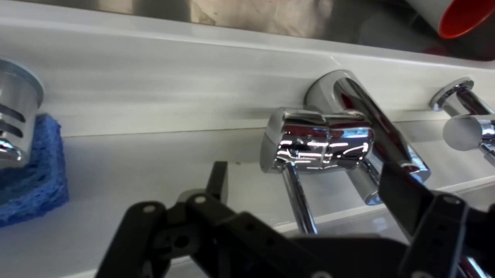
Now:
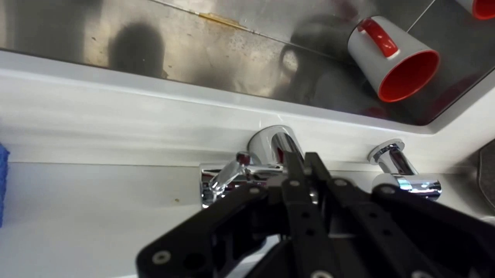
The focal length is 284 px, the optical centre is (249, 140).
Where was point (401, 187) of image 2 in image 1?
[483, 130]
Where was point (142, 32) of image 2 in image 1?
out of view
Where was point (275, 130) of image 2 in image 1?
[336, 76]
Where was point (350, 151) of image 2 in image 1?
[412, 97]
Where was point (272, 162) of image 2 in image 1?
[337, 110]
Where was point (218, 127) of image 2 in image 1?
[274, 77]
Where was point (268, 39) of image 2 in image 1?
out of view
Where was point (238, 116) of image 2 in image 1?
[296, 61]
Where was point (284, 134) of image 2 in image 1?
[346, 79]
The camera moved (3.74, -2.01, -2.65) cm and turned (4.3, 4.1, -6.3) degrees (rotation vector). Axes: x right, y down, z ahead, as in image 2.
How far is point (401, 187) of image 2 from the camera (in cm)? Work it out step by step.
Match in image 1: (483, 130)
Lens distortion: small
Corrected for the turn = (483, 130) rotated by (-4.3, -4.1, 6.3) degrees = (450, 175)
Disparity in x = 450 − 401 = 49 px
Pixels from centre = 450 − 249 = 201 px
Depth = (focal length × move right − pixels from centre × move ahead) / disparity = (284 × 3.74 − 201 × (-2.65)) / 49 = (1062.16 − (-532.65)) / 49 = 1594.81 / 49 = 32.5 cm
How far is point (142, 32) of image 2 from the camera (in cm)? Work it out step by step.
Match in image 1: out of view, so can't triangulate
Depth by eye ≈ 28.2 cm
